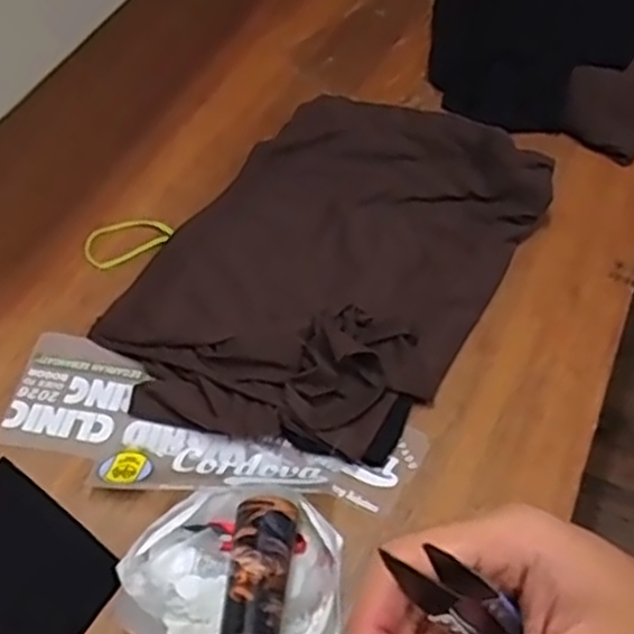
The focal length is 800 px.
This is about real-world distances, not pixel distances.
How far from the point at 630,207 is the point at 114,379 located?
700mm

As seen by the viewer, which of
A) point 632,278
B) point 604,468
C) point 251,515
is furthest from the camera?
point 604,468

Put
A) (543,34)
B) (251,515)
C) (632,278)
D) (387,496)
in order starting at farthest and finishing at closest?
(543,34)
(632,278)
(387,496)
(251,515)

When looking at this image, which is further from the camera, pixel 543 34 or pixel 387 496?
pixel 543 34

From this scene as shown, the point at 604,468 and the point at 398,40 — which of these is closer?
the point at 398,40

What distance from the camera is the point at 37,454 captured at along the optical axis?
32.76 inches

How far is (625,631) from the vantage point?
0.244 metres

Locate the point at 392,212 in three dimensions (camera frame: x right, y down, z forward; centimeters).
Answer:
(9.5, -13.2, 101.5)

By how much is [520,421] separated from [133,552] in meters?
0.425

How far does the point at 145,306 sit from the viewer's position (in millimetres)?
931

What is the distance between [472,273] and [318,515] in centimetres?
39.4

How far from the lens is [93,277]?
990mm

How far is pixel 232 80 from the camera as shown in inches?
49.52

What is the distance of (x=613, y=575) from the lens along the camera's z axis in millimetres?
252

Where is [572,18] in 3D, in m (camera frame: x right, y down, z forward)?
(0.372, -0.433, 1.182)

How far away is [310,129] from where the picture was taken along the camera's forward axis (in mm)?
1079

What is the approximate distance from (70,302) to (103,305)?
0.139 ft

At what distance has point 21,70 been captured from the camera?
1.252 meters

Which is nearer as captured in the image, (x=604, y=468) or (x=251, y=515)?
(x=251, y=515)

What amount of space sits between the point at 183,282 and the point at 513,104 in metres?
0.564

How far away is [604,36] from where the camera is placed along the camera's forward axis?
1.162m

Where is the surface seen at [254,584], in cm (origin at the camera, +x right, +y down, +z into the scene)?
(-5.3, 22.6, 66.9)

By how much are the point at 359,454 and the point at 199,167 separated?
51.4cm
